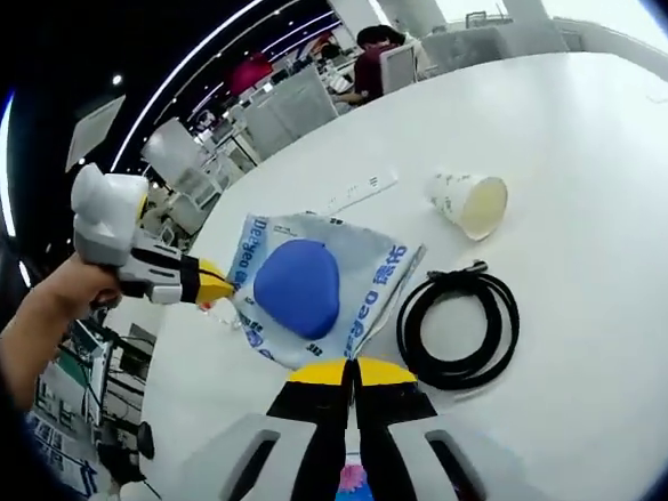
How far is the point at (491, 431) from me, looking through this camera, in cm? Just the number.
12.5
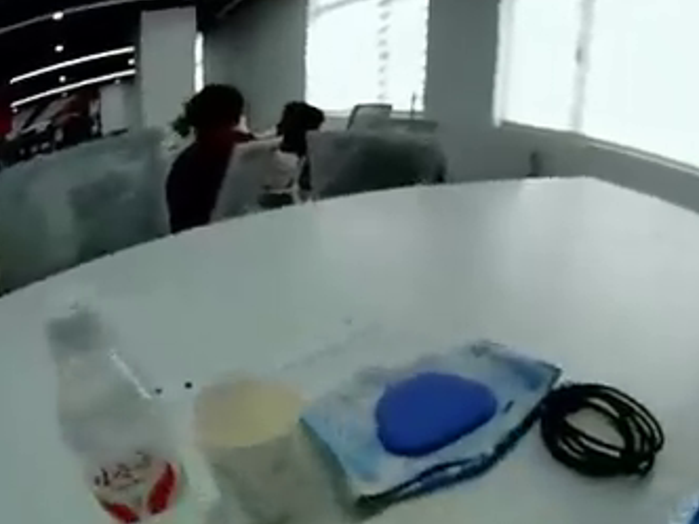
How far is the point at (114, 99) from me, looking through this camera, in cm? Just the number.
535.3
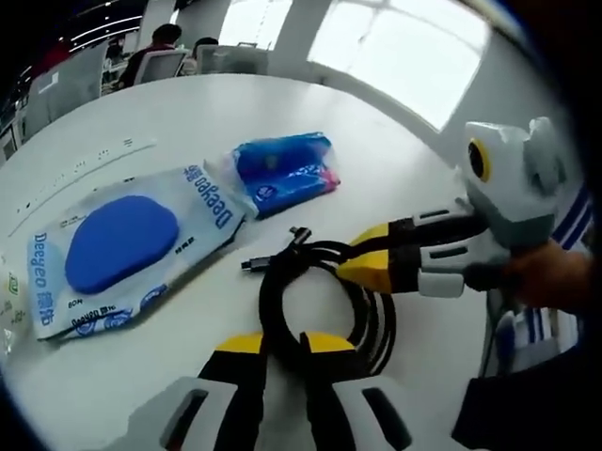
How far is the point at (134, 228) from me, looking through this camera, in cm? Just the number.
12.4
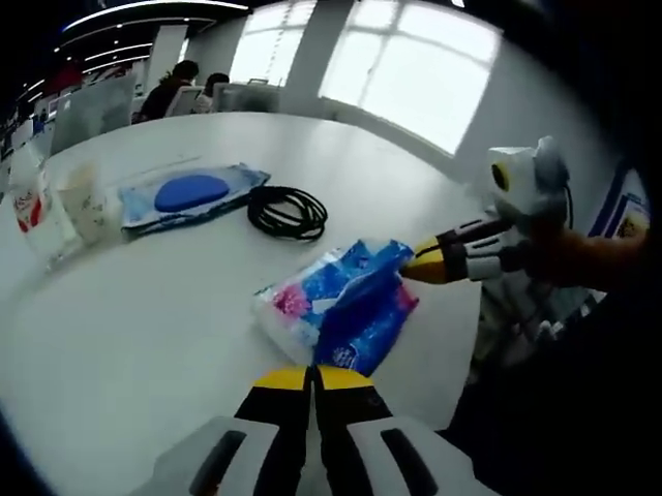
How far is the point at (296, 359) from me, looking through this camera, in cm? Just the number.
13.2
